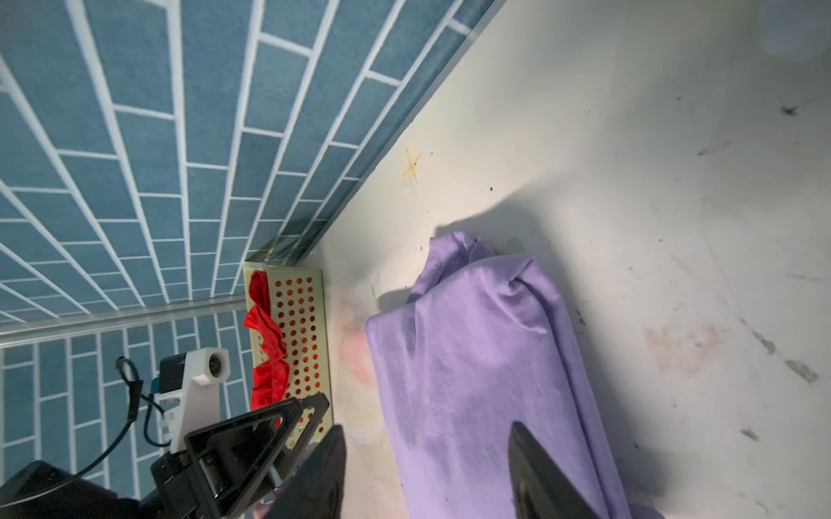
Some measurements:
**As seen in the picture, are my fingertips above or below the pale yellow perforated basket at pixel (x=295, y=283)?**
The fingertips appear below the pale yellow perforated basket at pixel (x=295, y=283) in the picture.

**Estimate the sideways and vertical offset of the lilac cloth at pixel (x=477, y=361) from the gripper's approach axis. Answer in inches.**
It's 1.5 inches right and 1.9 inches down in the gripper's frame.

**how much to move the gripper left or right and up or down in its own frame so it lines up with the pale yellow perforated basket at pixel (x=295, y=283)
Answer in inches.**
Go 7.5 inches left and 5.2 inches down.

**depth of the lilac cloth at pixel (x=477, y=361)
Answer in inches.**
Around 7.6 inches.

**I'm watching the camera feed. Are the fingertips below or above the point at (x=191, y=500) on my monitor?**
In the photo, the fingertips are above the point at (x=191, y=500).

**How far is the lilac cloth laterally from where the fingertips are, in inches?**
1.5 inches right.

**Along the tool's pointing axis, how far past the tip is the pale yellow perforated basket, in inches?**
Looks like 13.2 inches.

